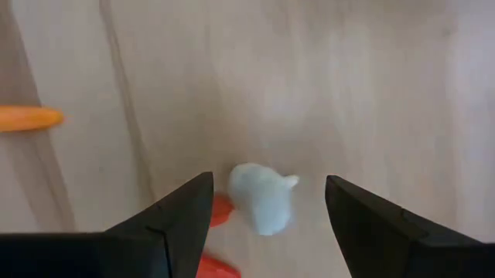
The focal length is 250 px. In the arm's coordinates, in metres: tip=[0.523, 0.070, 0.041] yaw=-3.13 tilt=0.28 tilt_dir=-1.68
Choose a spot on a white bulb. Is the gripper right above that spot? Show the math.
White bulb: pixel (263, 198)
Going straight down, the gripper lands at: (268, 172)
Offset right in the picture ≈ -0.003 m
Offset up in the picture ≈ -0.013 m
Picture right, in the arm's axes = (cos(yaw), sin(yaw)) = (cos(-3.13), sin(-3.13)) = (-1.000, -0.012)
Picture up, in the arm's axes = (-sin(yaw), cos(yaw)) = (0.012, -1.000)
Move = offset right × picture right + offset up × picture up = -0.003 × (-1.000, -0.012) + (-0.013) × (0.012, -1.000) = (0.003, 0.013) m
New position = tip + move = (0.523, 0.070) + (0.003, 0.013) = (0.526, 0.083) m
Distance to move = √(0.003² + 0.013²) = 0.013 m
Lined up (within 0.02 m)? 0.013 < 0.02, so yes
